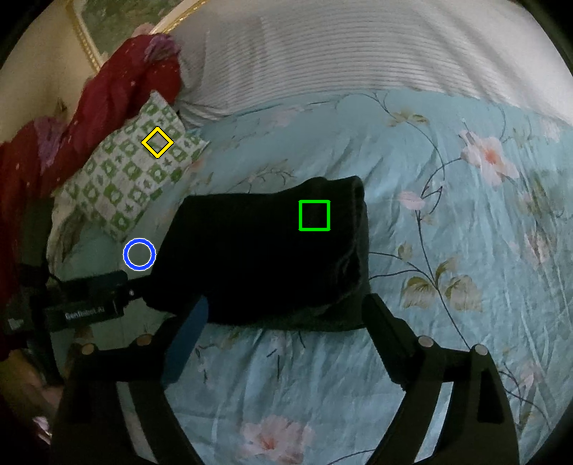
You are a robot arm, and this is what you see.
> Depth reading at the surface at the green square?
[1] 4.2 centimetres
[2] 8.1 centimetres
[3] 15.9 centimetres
[3]
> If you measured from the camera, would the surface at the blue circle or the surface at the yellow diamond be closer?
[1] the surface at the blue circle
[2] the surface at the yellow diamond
[1]
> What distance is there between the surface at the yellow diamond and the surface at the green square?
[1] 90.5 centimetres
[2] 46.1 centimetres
[2]
